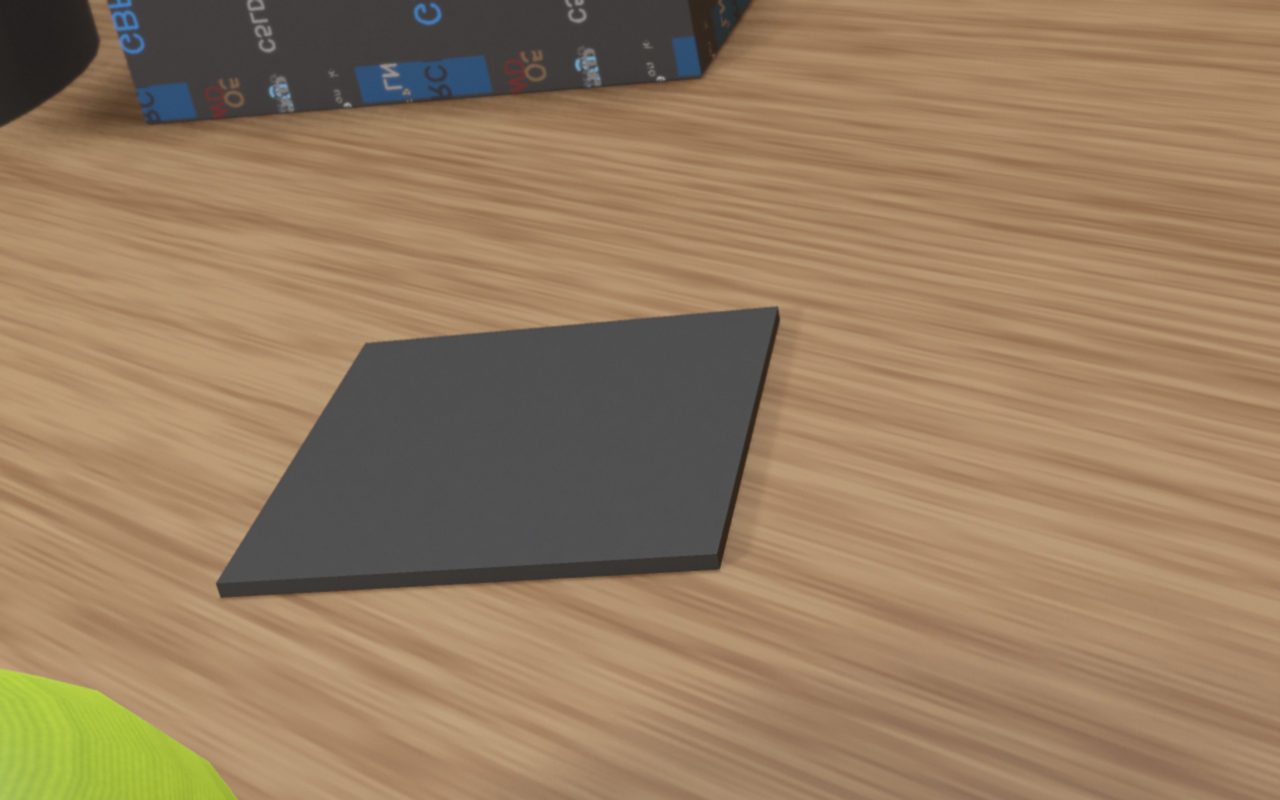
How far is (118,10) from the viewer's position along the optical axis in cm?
54.6

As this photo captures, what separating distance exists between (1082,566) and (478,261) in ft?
0.601

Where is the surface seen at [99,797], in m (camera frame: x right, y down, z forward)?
(-0.048, 0.035, 0.174)

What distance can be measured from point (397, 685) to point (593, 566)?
0.037 meters

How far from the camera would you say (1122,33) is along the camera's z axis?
48.1 cm

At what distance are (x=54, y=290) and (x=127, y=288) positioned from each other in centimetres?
2.1

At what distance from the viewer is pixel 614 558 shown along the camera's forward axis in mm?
309

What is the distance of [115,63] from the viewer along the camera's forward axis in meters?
0.628

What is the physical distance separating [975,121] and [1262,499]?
17.4 centimetres

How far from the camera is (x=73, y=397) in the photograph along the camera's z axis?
40.8 centimetres

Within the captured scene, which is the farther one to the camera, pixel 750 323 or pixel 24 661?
pixel 750 323

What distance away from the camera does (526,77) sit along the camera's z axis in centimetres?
52.2

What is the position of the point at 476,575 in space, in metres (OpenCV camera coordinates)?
(-0.026, 0.028, 0.314)

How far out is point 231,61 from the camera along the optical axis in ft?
1.786

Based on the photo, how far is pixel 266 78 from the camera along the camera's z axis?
544 millimetres

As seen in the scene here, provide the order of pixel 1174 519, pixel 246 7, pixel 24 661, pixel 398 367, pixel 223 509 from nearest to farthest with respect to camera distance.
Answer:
pixel 1174 519
pixel 24 661
pixel 223 509
pixel 398 367
pixel 246 7

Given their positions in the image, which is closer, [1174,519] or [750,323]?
[1174,519]
